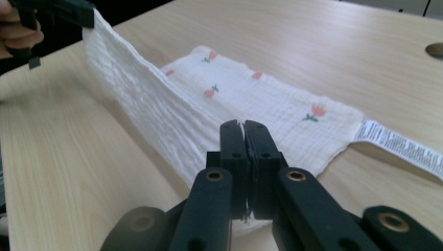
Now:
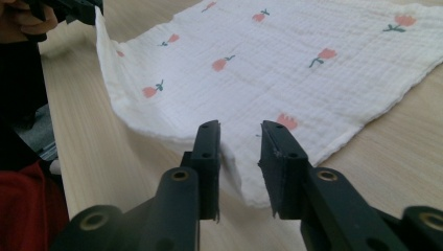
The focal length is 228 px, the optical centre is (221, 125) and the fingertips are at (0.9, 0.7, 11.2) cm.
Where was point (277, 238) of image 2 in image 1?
out of view
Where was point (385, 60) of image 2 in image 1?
[301, 148]
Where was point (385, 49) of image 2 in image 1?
[302, 138]
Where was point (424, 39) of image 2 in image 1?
[329, 131]
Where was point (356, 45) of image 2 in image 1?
[283, 131]
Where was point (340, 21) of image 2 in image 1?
[273, 105]
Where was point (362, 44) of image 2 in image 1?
[287, 131]
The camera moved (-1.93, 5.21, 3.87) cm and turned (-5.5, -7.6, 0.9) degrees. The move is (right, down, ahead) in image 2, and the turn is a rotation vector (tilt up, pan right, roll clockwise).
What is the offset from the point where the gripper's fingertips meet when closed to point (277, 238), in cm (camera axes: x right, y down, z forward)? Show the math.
In image 1: out of view, so can't triangulate
Estimated depth ~ 12.4 cm
Right of the camera = (x - centre x) * depth / focal length = (277 - 221) * 12.4 / 228 = 3.0 cm
Down from the camera = (y - centre y) * depth / focal length = (238 - 125) * 12.4 / 228 = 6.1 cm
Offset = (right, down, depth) - fingertips = (3.0, 6.1, 12.4) - (0.9, 0.7, 11.2) = (2.1, 5.4, 1.2) cm
If I closed now, would that point be between the fingertips? no
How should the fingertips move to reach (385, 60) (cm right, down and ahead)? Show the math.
In image 1: (301, 148)
Lens distortion: small
Without the rotation = (301, 148) rotated by (5.5, 7.6, -0.9) degrees = (337, 125)
Shift in y = 125 - 60 = 65 px
Pixels from centre = 125 - 125 = 0 px
Depth = (focal length * move down - pixels from centre * move ahead) / shift = (228 * 5.21 - 0 * 3.87) / 65 = (1187.88 - 0) / 65 = 1187.88 / 65 = 18.3 cm
Right of the camera ~ 13.3 cm
Down from the camera ~ -5.3 cm
Offset = (right, down, depth) - fingertips = (13.3, -5.3, 18.3) - (0.9, 0.7, 11.2) = (12.4, -6.0, 7.1) cm
If I closed now, would that point be between the fingertips? no
